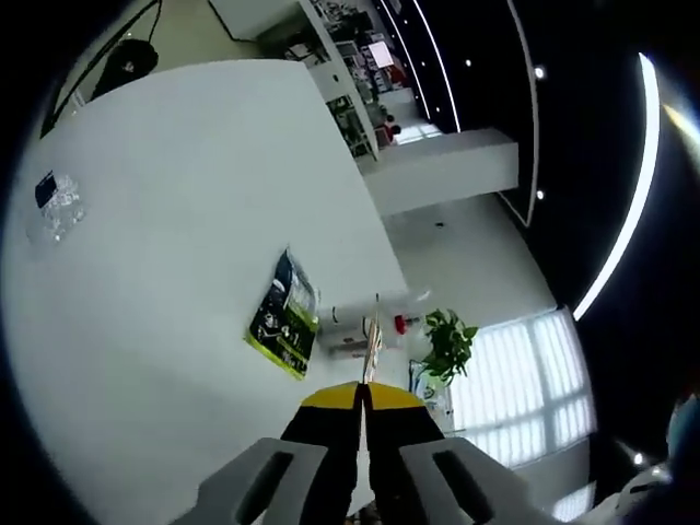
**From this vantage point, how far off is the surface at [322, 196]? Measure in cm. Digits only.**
49.9

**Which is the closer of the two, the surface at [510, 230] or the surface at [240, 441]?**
surface at [240, 441]

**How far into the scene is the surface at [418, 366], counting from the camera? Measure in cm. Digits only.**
110.2

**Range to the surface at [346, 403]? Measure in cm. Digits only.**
8.6

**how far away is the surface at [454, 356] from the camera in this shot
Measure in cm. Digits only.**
105.6

